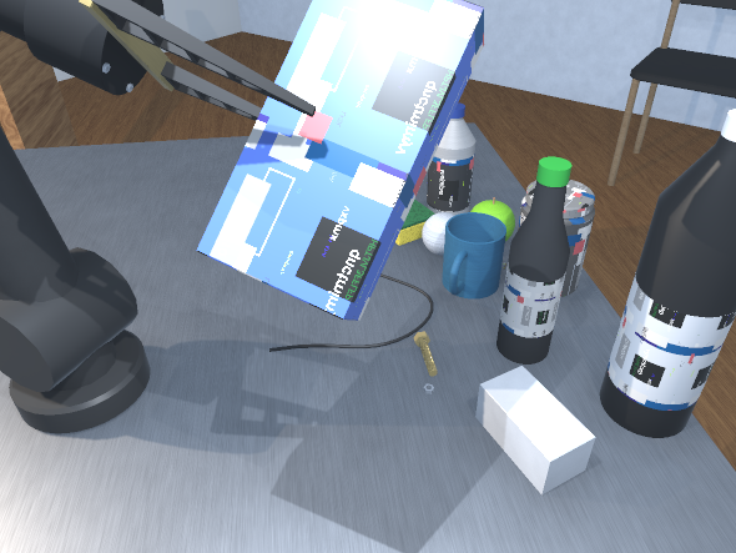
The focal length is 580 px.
> Checking: how far is the bolt near (426,352) from my camera right now? A rough figure will do.
approximately 648 millimeters
> How far away does the box near (358,142) sit from the point where this was shot? A rough figure will do.
approximately 307 millimeters
> is the mug near (473,255) further away than 900 millimeters from cam
nope
> Which one is deeper in the image, the spot at pixel (288,241) or the spot at pixel (460,215)?
the spot at pixel (460,215)
> When you look at this photo, can you tell me which of the two, the spot at pixel (20,408) or the bottle near (452,167), is positioned farther away from the camera that took it?
the bottle near (452,167)
> What distance is the spot at pixel (452,529) from the camera at? A rough figure will do.
approximately 492 millimeters
